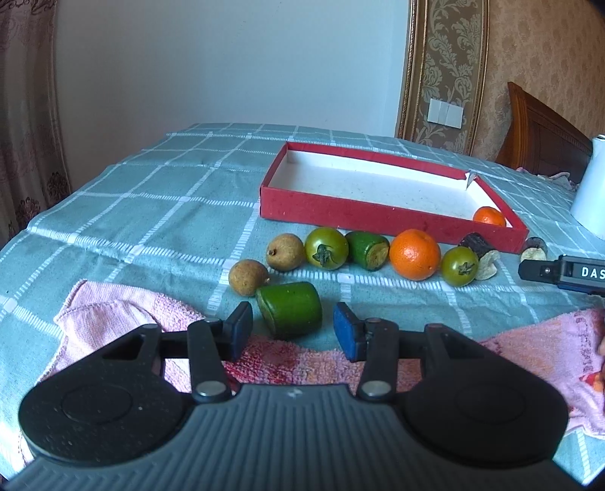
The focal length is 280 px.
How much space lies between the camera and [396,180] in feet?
1.33

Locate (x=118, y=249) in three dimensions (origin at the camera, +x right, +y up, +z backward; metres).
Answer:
(-0.160, -0.009, -0.222)

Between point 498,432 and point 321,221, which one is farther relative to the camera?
point 321,221

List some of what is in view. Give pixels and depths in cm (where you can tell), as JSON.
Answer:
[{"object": "wooden headboard", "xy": [540, 132]}, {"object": "red box", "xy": [321, 206], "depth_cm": 26.2}, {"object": "checked teal cloth", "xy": [151, 211], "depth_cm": 28.6}]

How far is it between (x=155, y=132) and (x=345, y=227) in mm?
843

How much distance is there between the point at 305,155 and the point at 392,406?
0.41m

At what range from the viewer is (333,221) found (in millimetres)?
273

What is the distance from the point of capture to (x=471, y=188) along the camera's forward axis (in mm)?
404

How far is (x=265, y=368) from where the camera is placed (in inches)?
5.19

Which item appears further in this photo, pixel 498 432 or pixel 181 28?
pixel 181 28

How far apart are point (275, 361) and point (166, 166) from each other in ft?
1.23

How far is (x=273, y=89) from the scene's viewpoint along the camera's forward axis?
830 mm

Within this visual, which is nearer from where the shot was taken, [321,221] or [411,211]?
[411,211]

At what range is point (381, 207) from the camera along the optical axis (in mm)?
254

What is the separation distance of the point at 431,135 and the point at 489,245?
34.76 inches

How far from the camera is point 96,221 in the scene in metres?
0.26

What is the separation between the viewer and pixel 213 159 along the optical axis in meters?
0.43

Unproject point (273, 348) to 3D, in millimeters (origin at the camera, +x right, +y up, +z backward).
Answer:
(-11, -59, -144)
